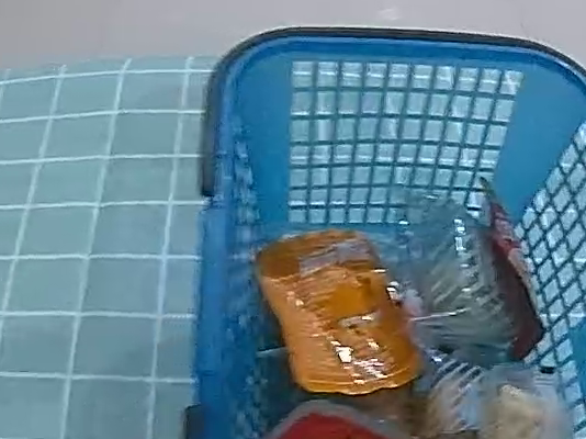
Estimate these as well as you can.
The orange packet at (347,333) has a depth from the camera of 12.0 inches.
The basket at (323,125) has a depth from the camera of 12.6 inches.
The true width of the orange packet at (347,333) is 2.2 inches.
The actual distance between the basket at (323,125) and the orange packet at (347,333) is close to 4.0 inches.
